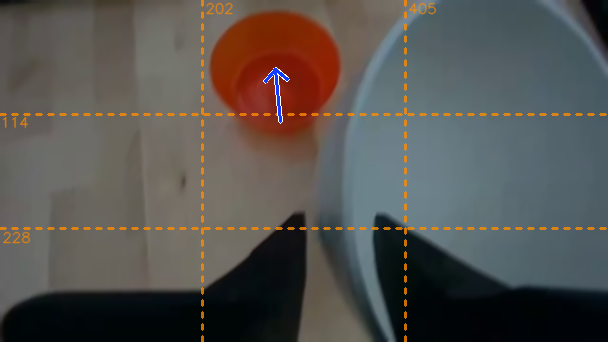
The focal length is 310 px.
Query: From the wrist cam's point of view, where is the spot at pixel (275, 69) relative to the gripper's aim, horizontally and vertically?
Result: Left by 4.3 centimetres; up by 4.3 centimetres
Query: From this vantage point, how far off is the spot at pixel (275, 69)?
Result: 32.8 centimetres
